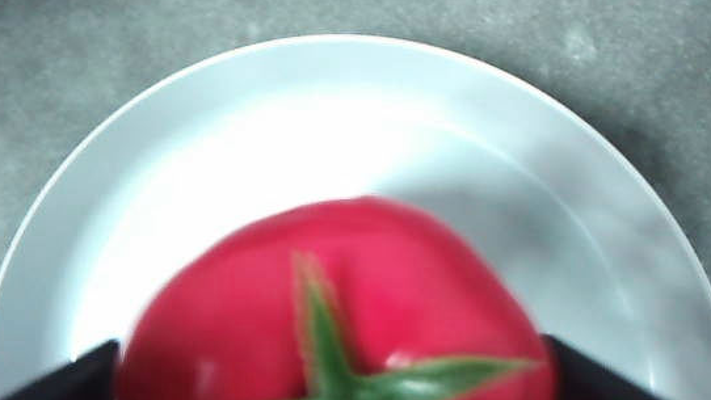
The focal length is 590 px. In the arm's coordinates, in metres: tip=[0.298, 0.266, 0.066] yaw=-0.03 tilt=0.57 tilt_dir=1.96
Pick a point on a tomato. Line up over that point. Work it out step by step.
Tomato: at (332, 333)
Where the gripper would land: (334, 355)
Gap right in the image ≈ 0.008 m
Gap up in the image ≈ 0.006 m
Image right, in the arm's axes = (cos(yaw), sin(yaw)) = (cos(-0.03), sin(-0.03)) = (1.000, -0.030)
Image up, in the arm's axes = (-sin(yaw), cos(yaw)) = (0.030, 1.000)
Move = gap right · image right + gap up · image up = 0.008 · (1.000, -0.030) + 0.006 · (0.030, 1.000) = (0.008, 0.006) m
Target = tip + move = (0.298, 0.266) + (0.008, 0.006) = (0.306, 0.272) m
Distance to move = √(0.008² + 0.006²) = 0.010 m
Lined up before the move (within 0.02 m)? 0.010 < 0.02, so yes
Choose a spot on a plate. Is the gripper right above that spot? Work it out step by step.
Plate: at (294, 109)
Where the gripper would land: (334, 355)
Gap right in the image ≈ -0.019 m
Gap up in the image ≈ 0.062 m
Image right, in the arm's axes = (cos(yaw), sin(yaw)) = (cos(-0.03), sin(-0.03)) = (1.000, -0.030)
Image up, in the arm's axes = (-sin(yaw), cos(yaw)) = (0.030, 1.000)
Move = gap right · image right + gap up · image up = -0.019 · (1.000, -0.030) + 0.062 · (0.030, 1.000) = (-0.017, 0.063) m
Target = tip + move = (0.298, 0.266) + (-0.017, 0.063) = (0.281, 0.329) m
Distance to move = √((-0.017)² + 0.063²) = 0.065 m
Lined up (within 0.02 m)? 0.065 ≥ 0.02, so no
